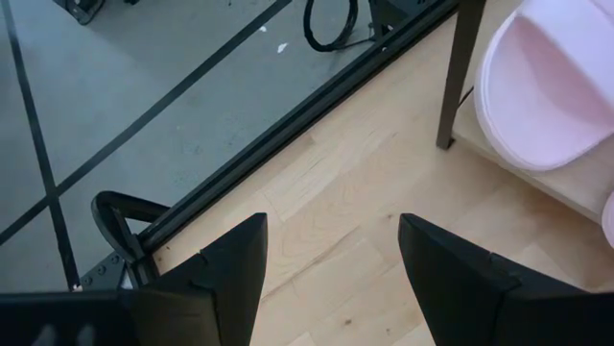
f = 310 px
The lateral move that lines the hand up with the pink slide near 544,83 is 135mm right.
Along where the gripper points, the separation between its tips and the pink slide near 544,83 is 103mm.
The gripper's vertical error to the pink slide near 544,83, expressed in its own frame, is 44mm up.
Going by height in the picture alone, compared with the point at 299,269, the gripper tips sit higher.
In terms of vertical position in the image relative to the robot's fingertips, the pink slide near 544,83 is further up.
